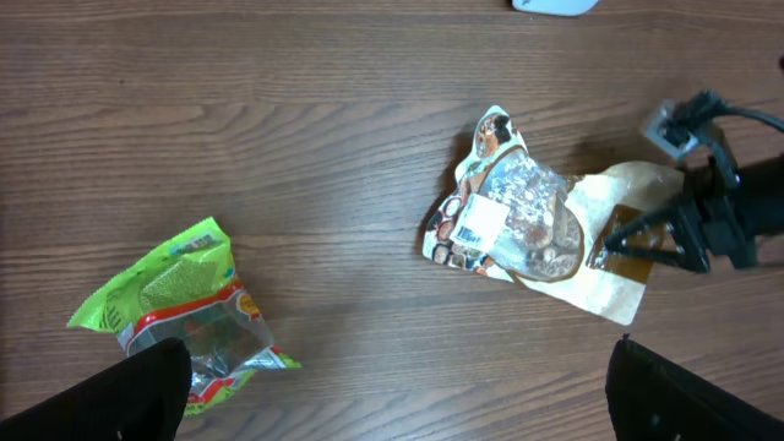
[request] What is the distance that the fingertips are from the white barcode label located at column 483, row 216?
[reply] Measured at the fingertips, my distance to the white barcode label located at column 483, row 216 is 28.3 centimeters.
[request] Is the separation between the packet located at column 521, row 226 and the tool tip below 44 centimeters? Answer yes or no.
[reply] yes
[request] How far am I from the snack bag located at column 178, row 298, measured at the fingertips?
[reply] Distance from the fingertips to the snack bag located at column 178, row 298: 27.2 centimeters.
